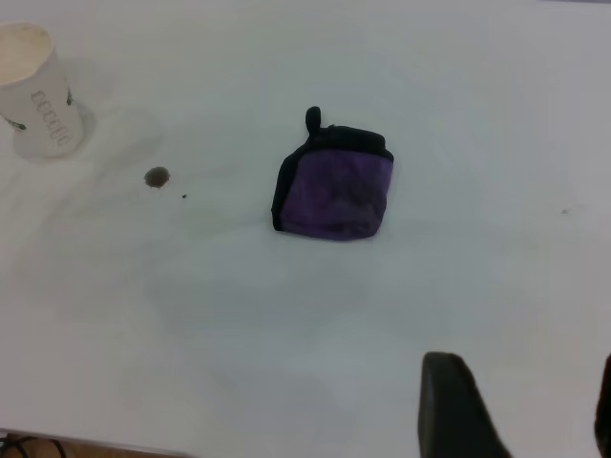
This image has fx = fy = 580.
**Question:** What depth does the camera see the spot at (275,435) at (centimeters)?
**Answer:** The spot at (275,435) sits about 45.2 centimeters away.

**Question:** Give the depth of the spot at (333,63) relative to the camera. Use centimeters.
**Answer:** Depth: 66.2 centimeters.

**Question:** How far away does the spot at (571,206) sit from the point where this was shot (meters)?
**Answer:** It's about 0.542 meters away.

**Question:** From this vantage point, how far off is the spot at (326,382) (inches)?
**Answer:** It's 18.5 inches away.

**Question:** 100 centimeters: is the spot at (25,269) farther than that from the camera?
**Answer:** no

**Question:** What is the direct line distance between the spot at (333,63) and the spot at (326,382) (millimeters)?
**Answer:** Somewhere around 368 millimeters.

